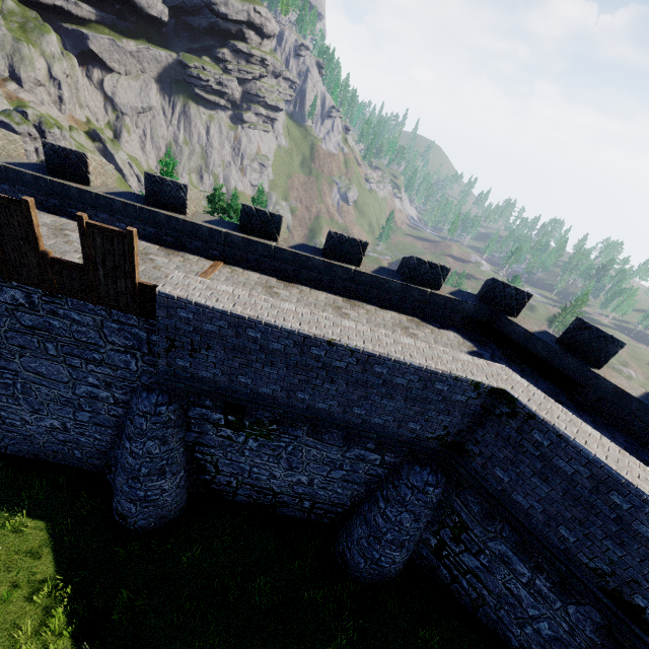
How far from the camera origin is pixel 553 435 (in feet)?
22.9

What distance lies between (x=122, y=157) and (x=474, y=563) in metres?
80.1

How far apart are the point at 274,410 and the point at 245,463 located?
3.53 metres

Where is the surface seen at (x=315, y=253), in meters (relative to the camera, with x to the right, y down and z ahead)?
(-0.29, -2.39, 10.84)

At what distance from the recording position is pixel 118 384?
9.40m

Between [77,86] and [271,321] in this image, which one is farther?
[77,86]

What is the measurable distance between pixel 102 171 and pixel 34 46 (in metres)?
75.4

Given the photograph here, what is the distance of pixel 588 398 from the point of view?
9695 mm

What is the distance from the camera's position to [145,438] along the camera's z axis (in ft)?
30.7

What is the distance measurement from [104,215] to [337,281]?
7.68 meters

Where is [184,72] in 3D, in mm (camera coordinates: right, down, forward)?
(-30919, -55476, 71438)

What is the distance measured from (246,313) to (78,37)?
89463 mm

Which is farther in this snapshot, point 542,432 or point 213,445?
point 213,445

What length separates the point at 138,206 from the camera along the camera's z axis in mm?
10016

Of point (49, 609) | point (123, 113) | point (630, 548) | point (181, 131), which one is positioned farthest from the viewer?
point (181, 131)

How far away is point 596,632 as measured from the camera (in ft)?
24.3

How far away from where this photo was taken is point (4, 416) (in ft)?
35.2

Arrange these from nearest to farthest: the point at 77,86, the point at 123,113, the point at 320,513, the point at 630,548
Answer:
1. the point at 630,548
2. the point at 320,513
3. the point at 77,86
4. the point at 123,113

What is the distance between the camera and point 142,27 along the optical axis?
224 feet

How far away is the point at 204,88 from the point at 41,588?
90447 millimetres

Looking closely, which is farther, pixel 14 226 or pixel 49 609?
pixel 49 609

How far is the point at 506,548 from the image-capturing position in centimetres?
880

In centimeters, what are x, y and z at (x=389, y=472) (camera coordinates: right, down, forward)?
(212, 477, 1050)
